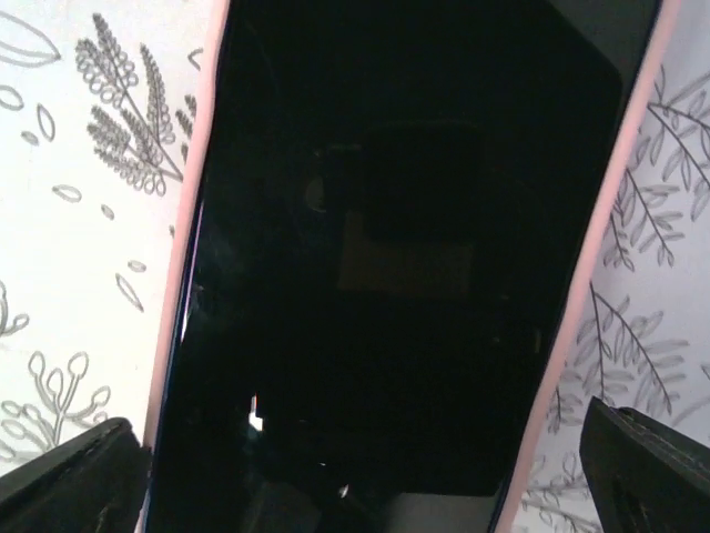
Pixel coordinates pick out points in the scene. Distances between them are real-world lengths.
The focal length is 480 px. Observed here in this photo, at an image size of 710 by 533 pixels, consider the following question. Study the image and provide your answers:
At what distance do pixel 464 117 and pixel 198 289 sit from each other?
0.063m

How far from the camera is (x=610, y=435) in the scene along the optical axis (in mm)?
89

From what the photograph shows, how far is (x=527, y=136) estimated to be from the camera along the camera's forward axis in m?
0.089

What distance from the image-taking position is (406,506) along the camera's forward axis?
105 mm

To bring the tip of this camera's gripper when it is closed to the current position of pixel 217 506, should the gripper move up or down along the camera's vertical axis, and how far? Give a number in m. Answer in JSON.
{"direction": "down", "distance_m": 0.020}

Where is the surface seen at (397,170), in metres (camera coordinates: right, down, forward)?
(0.008, -0.018, 0.091)

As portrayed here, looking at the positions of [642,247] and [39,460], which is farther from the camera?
[642,247]

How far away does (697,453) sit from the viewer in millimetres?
69

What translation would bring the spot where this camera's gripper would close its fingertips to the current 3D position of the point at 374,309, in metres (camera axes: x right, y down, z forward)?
(0.000, -0.026, 0.002)

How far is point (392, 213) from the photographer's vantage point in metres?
0.093

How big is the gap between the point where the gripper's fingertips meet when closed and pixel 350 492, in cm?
1.9

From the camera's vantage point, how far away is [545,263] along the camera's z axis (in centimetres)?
9.3

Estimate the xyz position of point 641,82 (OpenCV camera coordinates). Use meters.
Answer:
(0.054, -0.034, 0.087)

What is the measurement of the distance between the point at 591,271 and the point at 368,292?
0.148ft

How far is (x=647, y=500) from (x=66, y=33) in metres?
0.137

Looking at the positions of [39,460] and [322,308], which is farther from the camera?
[322,308]

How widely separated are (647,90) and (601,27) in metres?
0.015

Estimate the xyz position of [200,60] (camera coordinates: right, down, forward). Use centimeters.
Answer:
(-3.0, -4.0, 9.3)

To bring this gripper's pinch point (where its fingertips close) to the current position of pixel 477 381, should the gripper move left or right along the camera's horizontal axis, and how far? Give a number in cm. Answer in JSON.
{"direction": "right", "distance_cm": 2.2}

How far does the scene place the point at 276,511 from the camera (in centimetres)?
10.7

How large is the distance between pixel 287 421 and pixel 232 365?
0.055ft

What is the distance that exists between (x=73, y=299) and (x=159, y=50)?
0.055 m

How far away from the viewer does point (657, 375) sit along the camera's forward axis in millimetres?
102

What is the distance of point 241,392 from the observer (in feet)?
0.333
